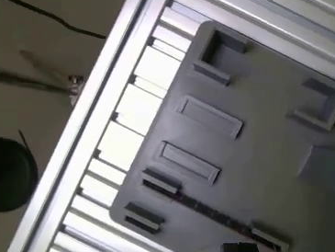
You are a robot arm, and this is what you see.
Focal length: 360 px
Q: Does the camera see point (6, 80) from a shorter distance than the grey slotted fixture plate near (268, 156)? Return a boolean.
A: False
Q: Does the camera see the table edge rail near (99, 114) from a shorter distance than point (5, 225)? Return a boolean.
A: True
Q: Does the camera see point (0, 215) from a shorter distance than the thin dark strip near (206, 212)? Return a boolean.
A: False
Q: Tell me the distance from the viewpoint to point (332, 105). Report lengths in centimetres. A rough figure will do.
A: 29 centimetres.
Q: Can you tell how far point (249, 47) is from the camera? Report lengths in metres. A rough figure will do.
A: 0.33 metres.
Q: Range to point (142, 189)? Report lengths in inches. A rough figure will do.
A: 13 inches.
